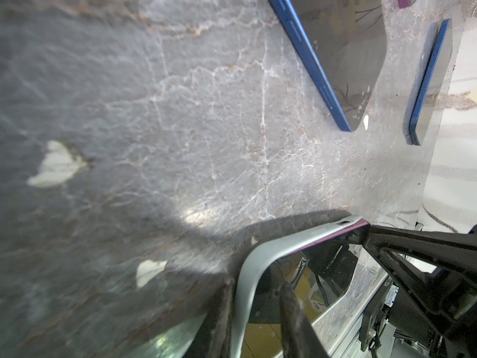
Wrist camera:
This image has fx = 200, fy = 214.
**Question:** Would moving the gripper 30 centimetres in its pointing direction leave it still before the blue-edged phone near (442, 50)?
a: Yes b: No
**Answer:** b

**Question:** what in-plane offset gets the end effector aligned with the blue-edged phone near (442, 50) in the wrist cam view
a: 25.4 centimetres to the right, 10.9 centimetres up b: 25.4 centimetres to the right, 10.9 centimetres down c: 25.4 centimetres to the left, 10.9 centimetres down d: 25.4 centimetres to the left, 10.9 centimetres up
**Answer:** a

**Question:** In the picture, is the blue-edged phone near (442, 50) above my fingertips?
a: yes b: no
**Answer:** a

